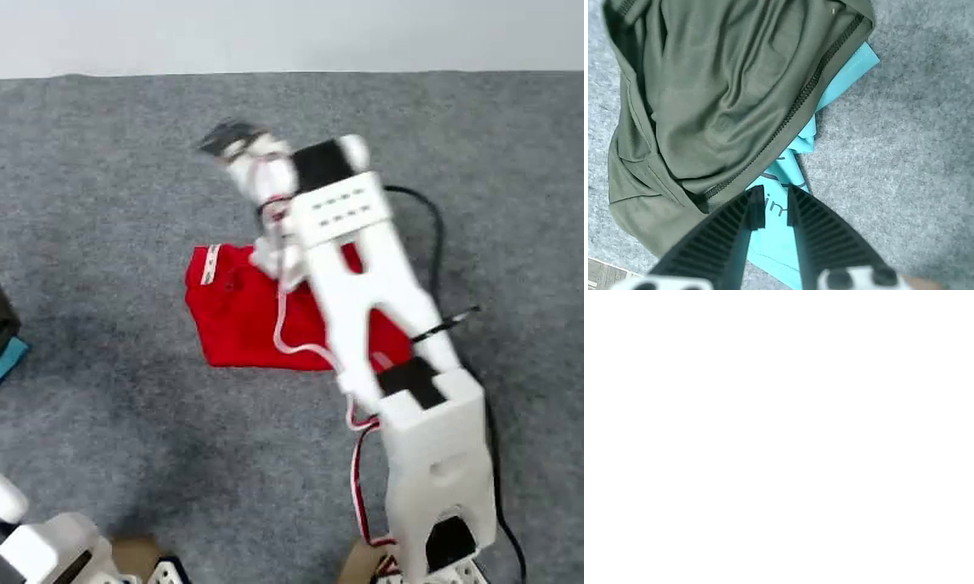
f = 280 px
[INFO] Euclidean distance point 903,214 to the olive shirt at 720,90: 7 inches
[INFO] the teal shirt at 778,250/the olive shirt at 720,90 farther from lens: the teal shirt
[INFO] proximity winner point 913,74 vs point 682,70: point 682,70
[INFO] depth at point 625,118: 9 inches
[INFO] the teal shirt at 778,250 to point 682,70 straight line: 7 inches
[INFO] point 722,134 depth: 8 inches
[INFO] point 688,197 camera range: 8 inches
